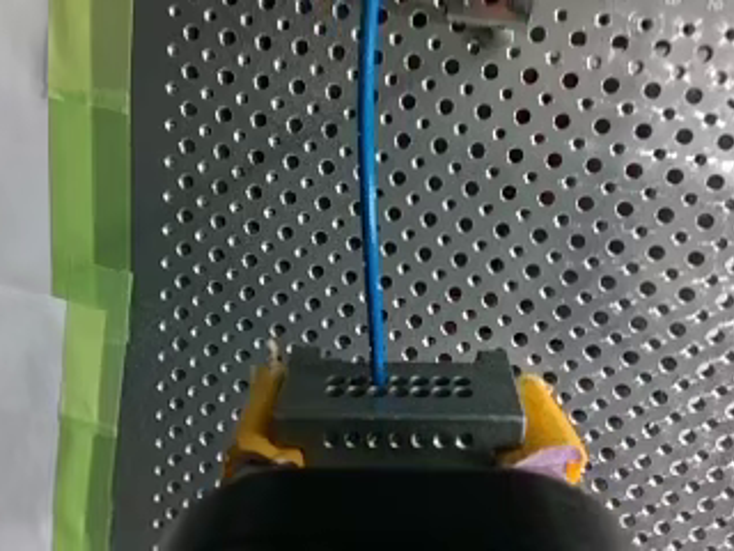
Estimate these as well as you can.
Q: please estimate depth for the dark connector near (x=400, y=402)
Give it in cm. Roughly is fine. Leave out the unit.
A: 12
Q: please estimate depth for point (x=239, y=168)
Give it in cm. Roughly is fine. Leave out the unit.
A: 39
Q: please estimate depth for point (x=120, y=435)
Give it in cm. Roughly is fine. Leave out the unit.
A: 45
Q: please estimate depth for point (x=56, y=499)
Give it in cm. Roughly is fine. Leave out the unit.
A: 47
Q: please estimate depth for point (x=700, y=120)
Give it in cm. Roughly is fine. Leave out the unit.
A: 34
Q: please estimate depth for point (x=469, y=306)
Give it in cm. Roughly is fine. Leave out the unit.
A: 39
